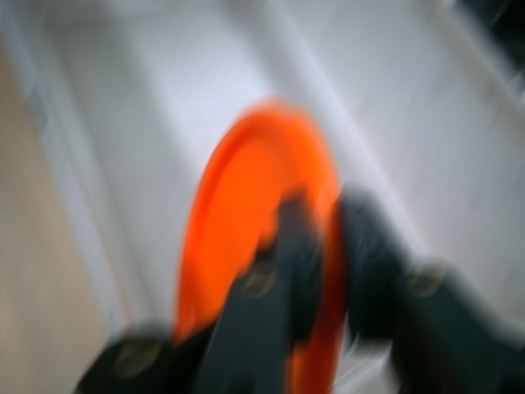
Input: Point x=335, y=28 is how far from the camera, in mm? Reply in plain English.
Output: Point x=335, y=28 sits about 370 millimeters away.
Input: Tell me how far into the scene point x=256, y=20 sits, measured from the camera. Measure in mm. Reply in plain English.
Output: About 443 millimeters from the camera.
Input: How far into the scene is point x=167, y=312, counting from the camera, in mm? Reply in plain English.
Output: About 307 millimeters.
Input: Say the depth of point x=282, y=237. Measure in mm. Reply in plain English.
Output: The depth is 85 millimeters.
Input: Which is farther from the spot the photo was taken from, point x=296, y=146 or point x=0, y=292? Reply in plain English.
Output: My answer is point x=0, y=292.
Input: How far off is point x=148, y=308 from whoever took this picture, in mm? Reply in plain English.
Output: I'd estimate 305 millimeters.
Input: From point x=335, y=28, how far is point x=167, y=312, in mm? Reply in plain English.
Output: Roughly 323 millimeters.
